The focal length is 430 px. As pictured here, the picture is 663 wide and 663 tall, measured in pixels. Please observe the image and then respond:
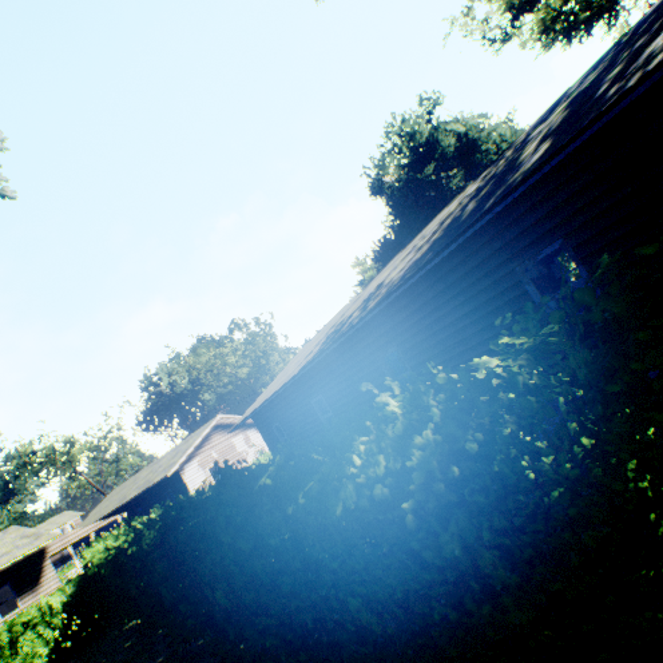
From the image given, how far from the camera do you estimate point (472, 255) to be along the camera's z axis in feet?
29.0

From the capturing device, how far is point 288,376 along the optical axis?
52.8 ft

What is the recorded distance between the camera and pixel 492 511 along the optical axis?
7.88 ft

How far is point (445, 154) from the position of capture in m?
59.0

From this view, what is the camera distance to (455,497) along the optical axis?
2405 mm

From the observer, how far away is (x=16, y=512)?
240 feet

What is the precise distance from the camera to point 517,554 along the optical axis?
98.2 inches

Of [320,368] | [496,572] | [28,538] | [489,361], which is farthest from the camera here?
[28,538]

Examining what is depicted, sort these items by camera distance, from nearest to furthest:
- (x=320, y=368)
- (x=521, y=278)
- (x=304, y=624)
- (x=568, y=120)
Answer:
(x=304, y=624), (x=568, y=120), (x=521, y=278), (x=320, y=368)

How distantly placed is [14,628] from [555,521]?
18.9m

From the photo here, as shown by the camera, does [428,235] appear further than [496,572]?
Yes

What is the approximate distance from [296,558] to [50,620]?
16.1m

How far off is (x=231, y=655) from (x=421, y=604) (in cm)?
498

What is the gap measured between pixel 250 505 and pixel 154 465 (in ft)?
120

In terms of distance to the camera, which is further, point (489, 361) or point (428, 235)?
point (428, 235)

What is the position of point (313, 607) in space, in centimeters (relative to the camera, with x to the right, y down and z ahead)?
(-19, 290, 430)

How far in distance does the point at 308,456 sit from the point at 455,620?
5.31 ft

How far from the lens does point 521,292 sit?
27.3 feet

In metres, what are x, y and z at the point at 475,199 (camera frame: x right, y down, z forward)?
(2.97, -2.71, 9.32)

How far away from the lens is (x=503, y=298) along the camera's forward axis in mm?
8664

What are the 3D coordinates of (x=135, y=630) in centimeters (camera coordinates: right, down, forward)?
(-636, 973, 1298)

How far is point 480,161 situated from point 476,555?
66.7 meters

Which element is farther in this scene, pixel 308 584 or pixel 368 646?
pixel 308 584
